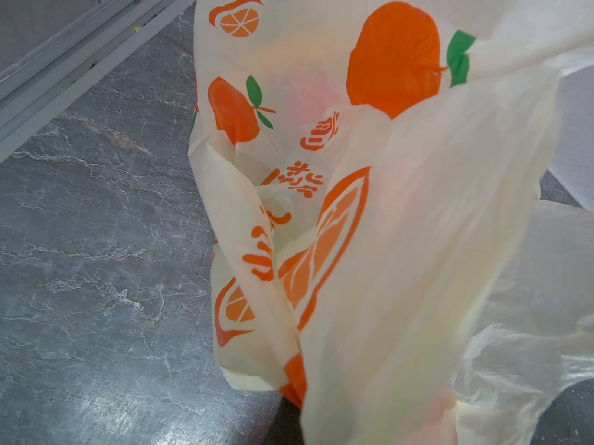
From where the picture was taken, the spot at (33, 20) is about 24.5 cm away.
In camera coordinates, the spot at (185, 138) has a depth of 24.4 cm.
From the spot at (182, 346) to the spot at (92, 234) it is 11.2 cm.
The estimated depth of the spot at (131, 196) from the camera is 22.5 cm.
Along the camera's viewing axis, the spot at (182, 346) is 22.1 cm out.
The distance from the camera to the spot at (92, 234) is 21.4 cm.
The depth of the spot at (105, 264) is 21.4 cm.
